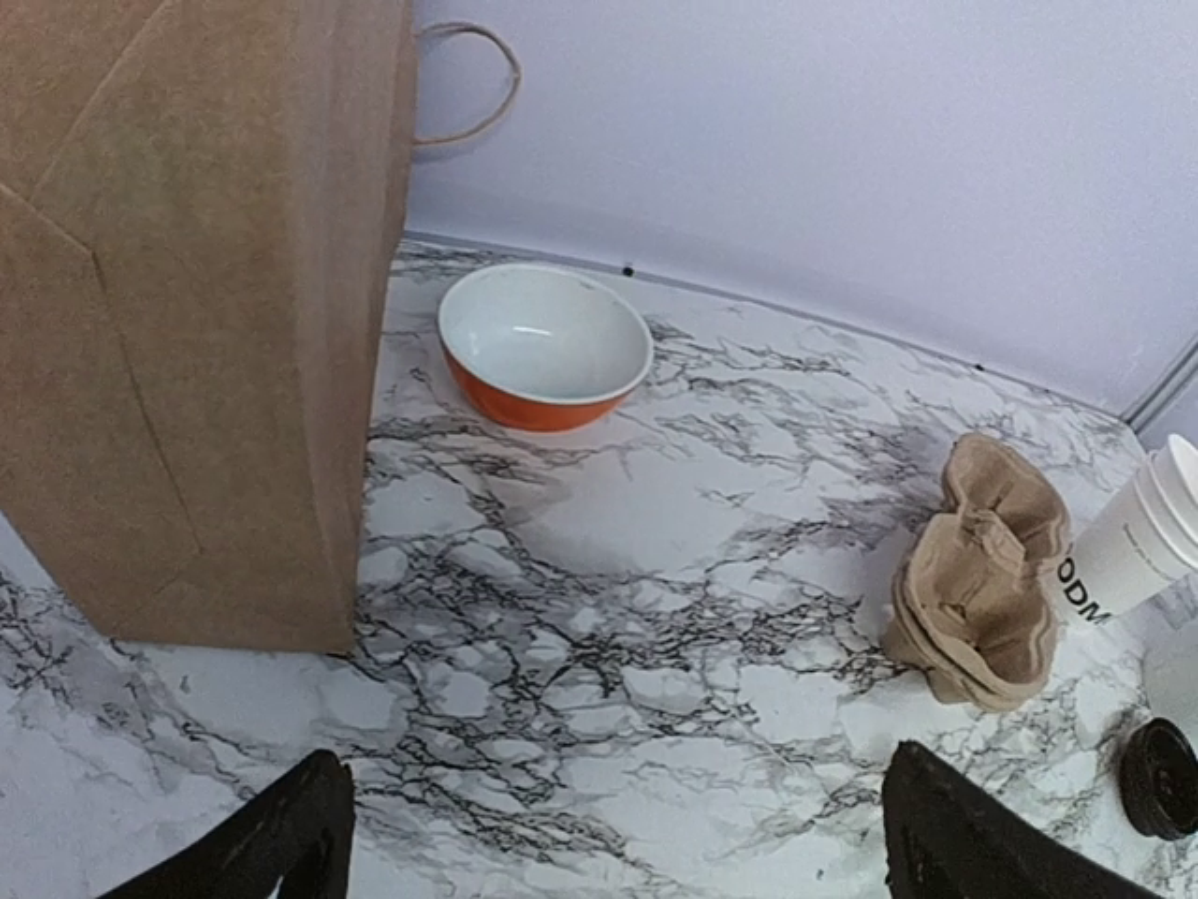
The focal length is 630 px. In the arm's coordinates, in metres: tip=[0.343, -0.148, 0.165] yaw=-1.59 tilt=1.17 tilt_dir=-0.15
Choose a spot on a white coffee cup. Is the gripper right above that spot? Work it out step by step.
White coffee cup: at (1137, 547)
Where the gripper would land: (501, 862)
Error right in the picture ≈ 0.379 m
Error up in the picture ≈ 0.140 m
Picture right, in the arm's axes = (cos(yaw), sin(yaw)) = (cos(-1.59), sin(-1.59)) = (-0.019, -1.000)
Picture up, in the arm's axes = (-sin(yaw), cos(yaw)) = (1.000, -0.019)
Move = error right × picture right + error up × picture up = 0.379 × (-0.019, -1.000) + 0.140 × (1.000, -0.019) = (0.133, -0.382) m
Goal = tip + move = (0.343, -0.148) + (0.133, -0.382) = (0.476, -0.530) m
Distance to move = √(0.133² + (-0.382)²) = 0.404 m
Lined up (within 0.02 m)? 0.404 ≥ 0.02, so no
